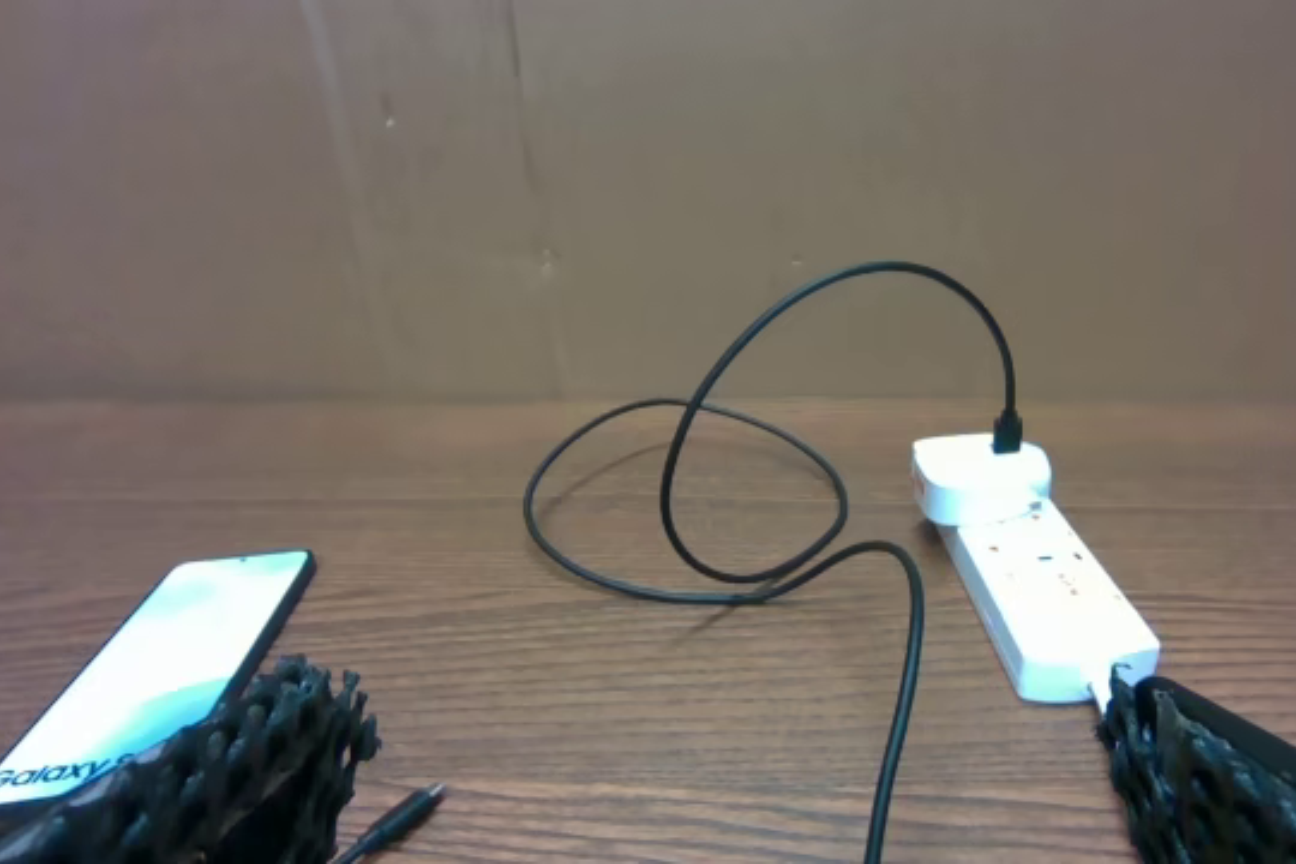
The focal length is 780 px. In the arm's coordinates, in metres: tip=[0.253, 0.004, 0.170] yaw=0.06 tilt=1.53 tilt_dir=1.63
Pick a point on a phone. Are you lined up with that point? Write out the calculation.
Phone: at (186, 649)
Going straight down, the gripper lands: below the picture
Gap right in the picture ≈ -0.269 m
Gap up in the picture ≈ 0.209 m
Picture right, in the arm's axes = (cos(yaw), sin(yaw)) = (cos(0.06), sin(0.06)) = (0.998, 0.060)
Picture up, in the arm's axes = (-sin(yaw), cos(yaw)) = (-0.060, 0.998)
Move = gap right * picture right + gap up * picture up = -0.269 * (0.998, 0.060) + 0.209 * (-0.060, 0.998) = (-0.281, 0.192) m
Goal = tip + move = (0.253, 0.004) + (-0.281, 0.192) = (-0.028, 0.196) m
Length of the move = sqrt((-0.281)^2 + 0.192^2) = 0.340 m
Lined up (within 0.02 m)? 0.340 >= 0.02, so no
